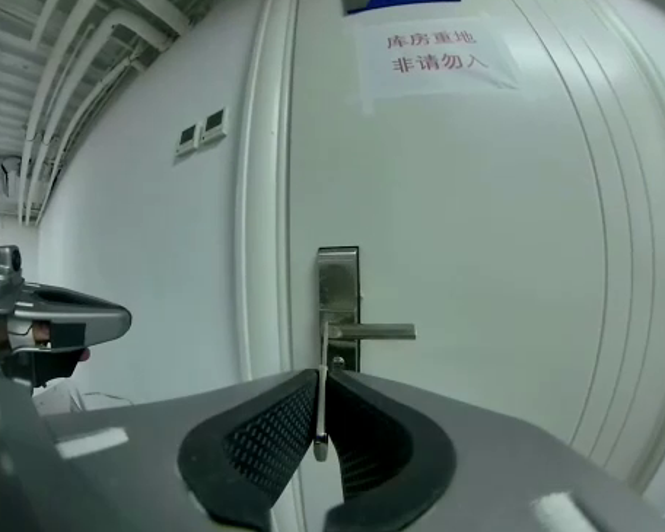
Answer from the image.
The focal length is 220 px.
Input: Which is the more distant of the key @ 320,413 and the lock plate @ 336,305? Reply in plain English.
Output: Between the lock plate @ 336,305 and the key @ 320,413, the one that lies farther from the camera is the lock plate.
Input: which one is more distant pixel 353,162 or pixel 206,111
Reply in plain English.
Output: Seen from the camera, of pixel 353,162 and pixel 206,111 the further one is pixel 206,111.
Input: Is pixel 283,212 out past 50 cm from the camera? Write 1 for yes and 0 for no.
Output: 0
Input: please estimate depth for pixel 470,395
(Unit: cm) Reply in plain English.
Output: Looking through the camera, pixel 470,395 is about 28.7 cm away.
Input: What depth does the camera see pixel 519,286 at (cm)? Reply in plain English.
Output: The camera sees pixel 519,286 at a depth of 26.8 cm.
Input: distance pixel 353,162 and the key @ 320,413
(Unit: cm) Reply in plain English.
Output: distance from pixel 353,162 to the key @ 320,413 is roughly 35.5 cm
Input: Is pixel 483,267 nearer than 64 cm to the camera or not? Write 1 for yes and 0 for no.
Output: 1
